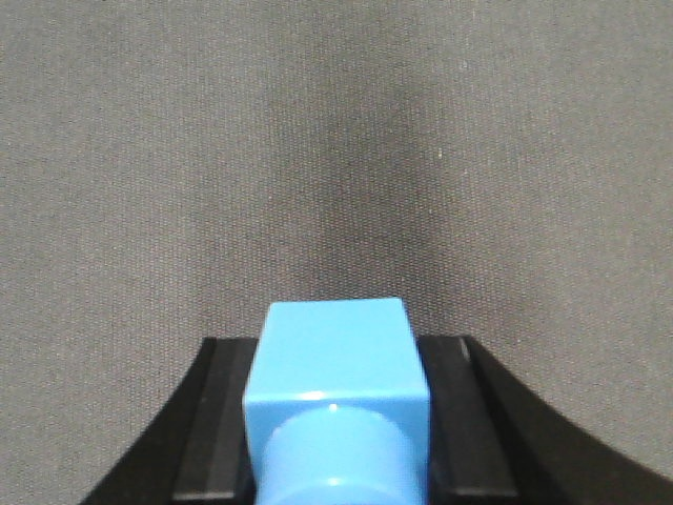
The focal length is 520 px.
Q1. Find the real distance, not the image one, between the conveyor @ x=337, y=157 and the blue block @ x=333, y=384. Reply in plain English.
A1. Around 18.5cm, point to point.

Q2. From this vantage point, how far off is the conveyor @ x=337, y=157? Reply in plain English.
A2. I'd say 25.4cm.

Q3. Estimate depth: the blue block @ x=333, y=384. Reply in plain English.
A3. Maybe 7.9cm.

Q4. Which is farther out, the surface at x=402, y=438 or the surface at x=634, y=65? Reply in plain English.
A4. The surface at x=634, y=65 is further.

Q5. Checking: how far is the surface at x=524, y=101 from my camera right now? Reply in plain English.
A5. Looks like 25.7cm.

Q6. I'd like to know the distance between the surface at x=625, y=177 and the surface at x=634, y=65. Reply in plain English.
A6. Just about 5.8cm.

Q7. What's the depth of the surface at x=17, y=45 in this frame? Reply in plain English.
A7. Maybe 27.7cm.

